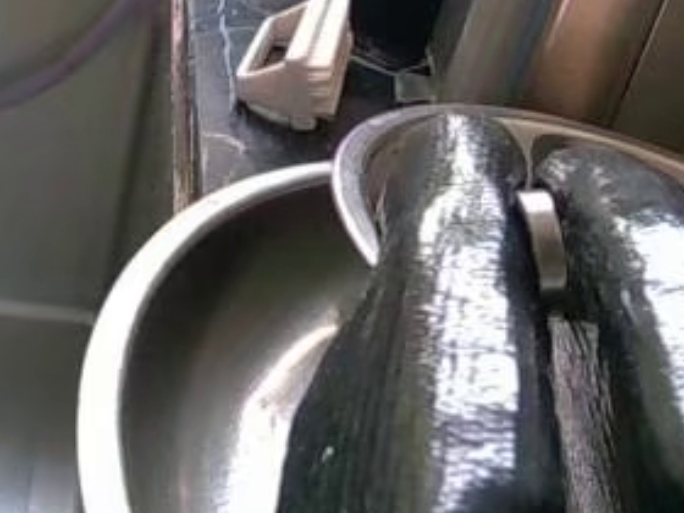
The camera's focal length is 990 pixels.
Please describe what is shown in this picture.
Two shiny, black, rounded forms extend over rounded metal vessels, with a pale plastic object resting on a dark, veined surface behind them.

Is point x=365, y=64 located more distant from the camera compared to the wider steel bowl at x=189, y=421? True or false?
true

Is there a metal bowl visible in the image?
Yes, there is.

